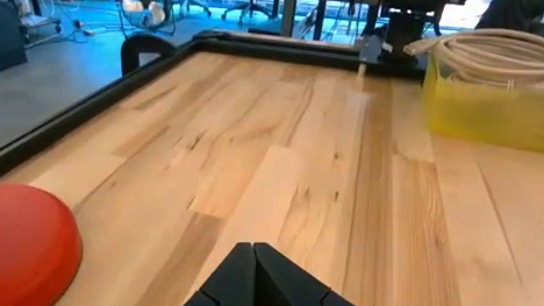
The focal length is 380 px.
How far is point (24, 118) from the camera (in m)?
2.453
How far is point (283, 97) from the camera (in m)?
0.554
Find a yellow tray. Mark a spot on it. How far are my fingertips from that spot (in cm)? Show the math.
Where the fingertips would meet: pixel (254, 262), depth ≈ 11.0 cm
Yellow tray: pixel (525, 119), depth ≈ 42.0 cm
Forward = object depth - fingertip depth = 42.0 - 11.0 = 31.0 cm
Right of the fingertips ≈ 33.5 cm
Down from the fingertips ≈ -10.7 cm
Straight-line distance = sqrt(forward^2 + right^2 + down^2) = sqrt(31.0^2 + 33.5^2 + (-10.7)^2) = 46.9 cm
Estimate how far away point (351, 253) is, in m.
0.291
